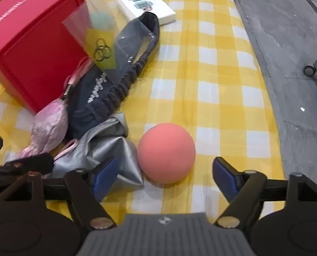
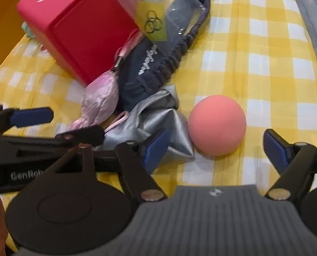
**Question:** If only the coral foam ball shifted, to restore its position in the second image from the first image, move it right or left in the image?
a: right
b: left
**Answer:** a: right

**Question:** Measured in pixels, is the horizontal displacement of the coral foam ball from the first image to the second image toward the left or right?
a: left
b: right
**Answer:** b: right

